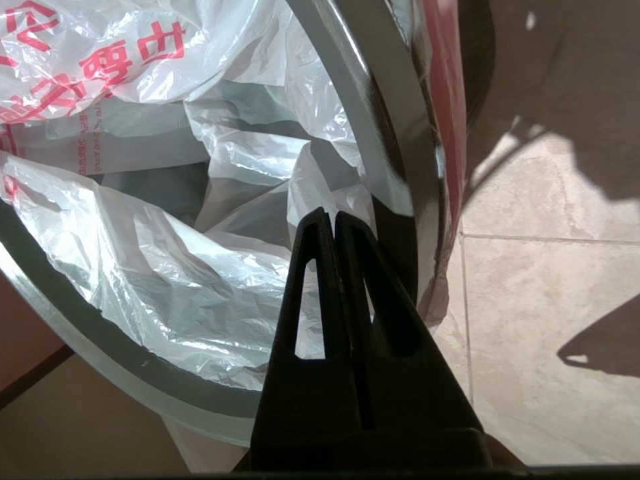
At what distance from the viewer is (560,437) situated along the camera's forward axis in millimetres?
466

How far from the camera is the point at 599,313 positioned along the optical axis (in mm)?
380

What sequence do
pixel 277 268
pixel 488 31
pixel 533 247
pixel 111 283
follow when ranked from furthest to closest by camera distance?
pixel 533 247
pixel 488 31
pixel 111 283
pixel 277 268

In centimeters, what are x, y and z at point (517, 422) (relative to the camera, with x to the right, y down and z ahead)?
(22.1, 20.4, 48.4)

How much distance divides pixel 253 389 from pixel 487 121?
0.902 ft

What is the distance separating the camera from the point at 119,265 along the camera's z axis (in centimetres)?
20.4

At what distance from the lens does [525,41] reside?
0.308m

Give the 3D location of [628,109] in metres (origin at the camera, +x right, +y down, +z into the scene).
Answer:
(0.213, -0.090, 0.301)

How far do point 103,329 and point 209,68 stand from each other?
15.9 cm

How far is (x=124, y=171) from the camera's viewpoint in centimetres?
21.9

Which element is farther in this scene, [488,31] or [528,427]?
[528,427]

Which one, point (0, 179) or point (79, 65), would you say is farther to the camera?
point (0, 179)

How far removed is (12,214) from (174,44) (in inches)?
5.64

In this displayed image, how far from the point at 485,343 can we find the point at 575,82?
0.264 metres

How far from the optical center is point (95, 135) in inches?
8.25

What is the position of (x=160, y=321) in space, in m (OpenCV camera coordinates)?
(-0.079, 0.040, 0.208)

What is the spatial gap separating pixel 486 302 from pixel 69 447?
81.3 centimetres

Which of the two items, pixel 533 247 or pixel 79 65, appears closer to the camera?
pixel 79 65

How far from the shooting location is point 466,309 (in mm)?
444

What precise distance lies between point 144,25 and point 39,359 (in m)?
0.703

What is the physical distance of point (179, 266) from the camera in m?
0.202

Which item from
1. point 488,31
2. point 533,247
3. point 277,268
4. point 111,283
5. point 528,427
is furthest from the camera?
point 528,427

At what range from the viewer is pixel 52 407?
764 millimetres
